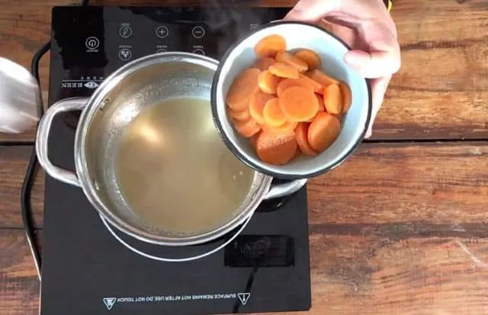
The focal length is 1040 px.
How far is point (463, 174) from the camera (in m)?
1.120
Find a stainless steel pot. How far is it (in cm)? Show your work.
Pixel: (109, 135)
Edges: (70, 98), (248, 217)
Apparent size = sqrt((248 - 70)^2 + (217 - 98)^2) = 214 px
True size ≈ 21.6 cm
Depth = focal length * true size / apparent size = 1040 * 21.6 / 214 = 105.0 cm
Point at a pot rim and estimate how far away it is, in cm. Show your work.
Pixel: (91, 186)
Edges: (106, 79), (203, 241)
Apparent size = sqrt((203 - 106)^2 + (241 - 79)^2) = 189 px
True size ≈ 18.2 cm
Depth = focal length * true size / apparent size = 1040 * 18.2 / 189 = 100.1 cm
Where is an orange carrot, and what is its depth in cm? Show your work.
Pixel: (299, 104)
Edges: (280, 98), (318, 110)
Apparent size = sqrt((318 - 280)^2 + (110 - 98)^2) = 40 px
True size ≈ 3.7 cm
Depth = focal length * true size / apparent size = 1040 * 3.7 / 40 = 96.2 cm
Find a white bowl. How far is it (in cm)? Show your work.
Pixel: (330, 66)
Edges: (229, 48), (357, 146)
Apparent size = sqrt((357 - 229)^2 + (146 - 48)^2) = 161 px
True size ≈ 14.9 cm
Depth = focal length * true size / apparent size = 1040 * 14.9 / 161 = 96.2 cm
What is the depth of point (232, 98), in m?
0.970
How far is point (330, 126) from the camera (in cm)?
97.2
